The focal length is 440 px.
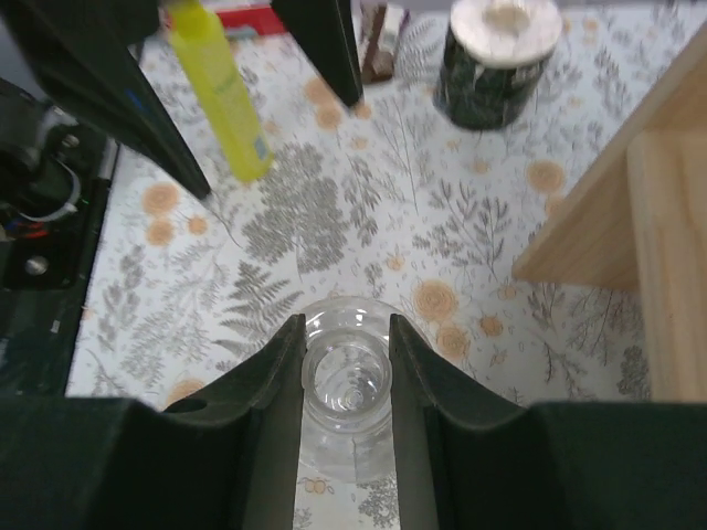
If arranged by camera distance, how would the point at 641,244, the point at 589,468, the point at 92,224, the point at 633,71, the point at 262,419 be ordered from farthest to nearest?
the point at 633,71 > the point at 92,224 > the point at 641,244 > the point at 262,419 > the point at 589,468

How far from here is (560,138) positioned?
0.466 m

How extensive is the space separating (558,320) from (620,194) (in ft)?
0.533

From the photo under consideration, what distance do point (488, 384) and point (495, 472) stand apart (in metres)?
0.350

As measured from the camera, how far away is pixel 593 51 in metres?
0.510

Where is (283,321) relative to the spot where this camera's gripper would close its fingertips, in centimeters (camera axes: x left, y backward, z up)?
(6.4, -25.4, -2.9)

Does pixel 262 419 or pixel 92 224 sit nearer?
pixel 262 419

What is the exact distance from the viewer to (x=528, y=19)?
0.390 m

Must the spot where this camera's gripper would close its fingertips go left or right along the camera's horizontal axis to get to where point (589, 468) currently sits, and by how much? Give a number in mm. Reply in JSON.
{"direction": "right", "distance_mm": 19}

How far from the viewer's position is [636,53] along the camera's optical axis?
1.662 ft

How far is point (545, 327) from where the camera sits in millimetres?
391

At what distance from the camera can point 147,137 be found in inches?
6.77

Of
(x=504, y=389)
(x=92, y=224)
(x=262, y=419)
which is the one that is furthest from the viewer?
(x=92, y=224)

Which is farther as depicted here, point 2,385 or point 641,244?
point 2,385

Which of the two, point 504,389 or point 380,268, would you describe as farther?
point 380,268

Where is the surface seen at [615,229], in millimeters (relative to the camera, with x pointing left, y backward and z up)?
(-182, -299, 28)

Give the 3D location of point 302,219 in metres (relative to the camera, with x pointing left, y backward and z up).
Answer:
(0.053, -0.442, 0.051)

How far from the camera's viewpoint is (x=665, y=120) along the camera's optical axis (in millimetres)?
203

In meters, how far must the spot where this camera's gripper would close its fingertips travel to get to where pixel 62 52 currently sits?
0.143

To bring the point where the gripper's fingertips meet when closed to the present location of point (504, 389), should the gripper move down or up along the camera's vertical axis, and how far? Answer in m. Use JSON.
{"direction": "down", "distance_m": 0.084}

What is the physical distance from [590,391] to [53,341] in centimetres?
49.1

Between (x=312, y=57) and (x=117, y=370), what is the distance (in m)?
0.327

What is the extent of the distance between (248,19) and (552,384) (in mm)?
517

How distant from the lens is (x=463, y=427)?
0.167 feet

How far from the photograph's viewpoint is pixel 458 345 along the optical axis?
38.9cm

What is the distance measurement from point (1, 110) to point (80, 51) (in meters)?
0.290

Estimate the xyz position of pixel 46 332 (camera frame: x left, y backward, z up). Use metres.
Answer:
(0.294, -0.411, -0.060)
